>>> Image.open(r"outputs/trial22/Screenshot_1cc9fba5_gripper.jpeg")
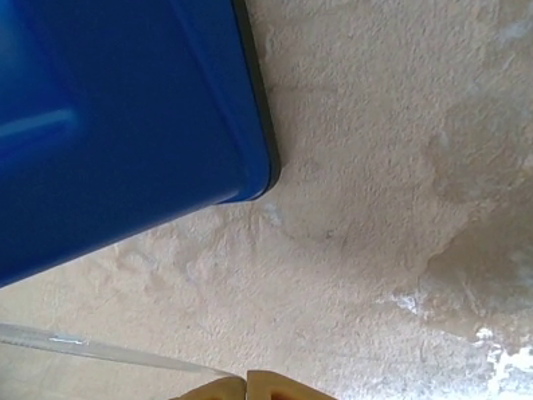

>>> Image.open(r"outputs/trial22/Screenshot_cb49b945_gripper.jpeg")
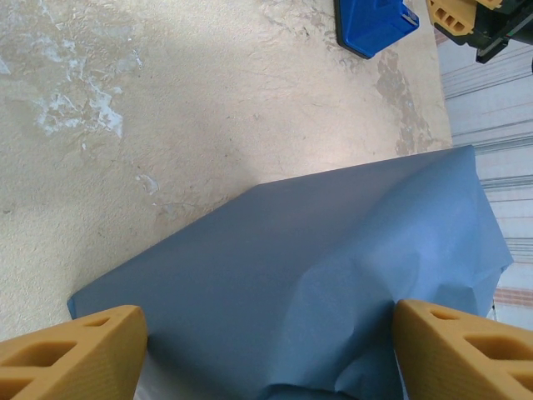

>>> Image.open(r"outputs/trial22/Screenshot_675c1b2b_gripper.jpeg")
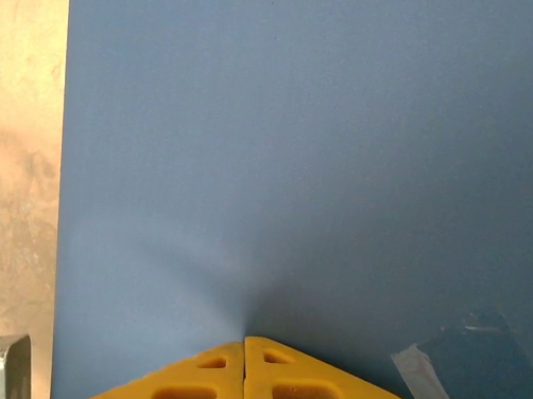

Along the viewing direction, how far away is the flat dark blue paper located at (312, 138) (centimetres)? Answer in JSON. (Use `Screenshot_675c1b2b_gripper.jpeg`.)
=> {"estimate_cm": 7.9}
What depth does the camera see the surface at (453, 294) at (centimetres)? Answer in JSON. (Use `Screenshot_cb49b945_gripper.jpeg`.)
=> {"estimate_cm": 11.2}
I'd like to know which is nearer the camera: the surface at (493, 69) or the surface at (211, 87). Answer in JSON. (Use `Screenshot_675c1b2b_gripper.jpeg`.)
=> {"estimate": "surface at (493, 69)"}
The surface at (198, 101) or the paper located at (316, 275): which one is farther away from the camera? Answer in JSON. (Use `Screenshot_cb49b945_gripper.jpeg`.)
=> {"estimate": "surface at (198, 101)"}
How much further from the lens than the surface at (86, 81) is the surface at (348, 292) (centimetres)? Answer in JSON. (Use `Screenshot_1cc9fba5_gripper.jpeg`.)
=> {"estimate_cm": 3.9}
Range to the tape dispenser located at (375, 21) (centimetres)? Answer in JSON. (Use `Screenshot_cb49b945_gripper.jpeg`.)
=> {"estimate_cm": 32.2}
